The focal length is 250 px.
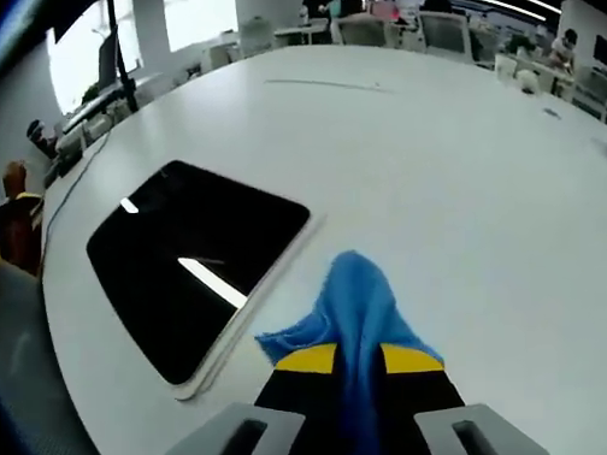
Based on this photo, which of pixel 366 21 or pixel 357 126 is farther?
pixel 366 21

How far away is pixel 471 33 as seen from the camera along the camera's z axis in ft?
3.274

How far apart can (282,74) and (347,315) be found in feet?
1.955

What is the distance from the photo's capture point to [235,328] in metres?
0.132

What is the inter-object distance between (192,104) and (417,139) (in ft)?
1.575

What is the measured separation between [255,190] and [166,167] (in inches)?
5.96

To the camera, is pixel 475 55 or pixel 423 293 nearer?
pixel 423 293

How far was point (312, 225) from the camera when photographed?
0.177m

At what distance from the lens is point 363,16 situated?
1.367 metres

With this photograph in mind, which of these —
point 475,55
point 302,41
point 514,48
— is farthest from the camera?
point 302,41

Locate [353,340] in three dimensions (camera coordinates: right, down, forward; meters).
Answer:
(0.020, 0.049, 0.102)

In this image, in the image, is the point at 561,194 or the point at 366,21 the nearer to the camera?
the point at 561,194

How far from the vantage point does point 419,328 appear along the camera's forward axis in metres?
0.120

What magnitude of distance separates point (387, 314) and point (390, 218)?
8.5 cm

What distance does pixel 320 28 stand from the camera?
2.898m

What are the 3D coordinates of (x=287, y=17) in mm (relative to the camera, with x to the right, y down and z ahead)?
(-598, -4639, 4260)

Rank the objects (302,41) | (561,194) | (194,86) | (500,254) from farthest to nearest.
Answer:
1. (302,41)
2. (194,86)
3. (561,194)
4. (500,254)

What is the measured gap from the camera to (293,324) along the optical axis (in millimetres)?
134

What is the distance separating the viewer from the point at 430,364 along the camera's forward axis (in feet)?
0.254

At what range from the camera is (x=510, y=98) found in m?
0.378

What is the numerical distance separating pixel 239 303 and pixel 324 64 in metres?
0.653

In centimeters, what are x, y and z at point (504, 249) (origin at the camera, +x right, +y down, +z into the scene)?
(14.1, 1.6, 14.1)
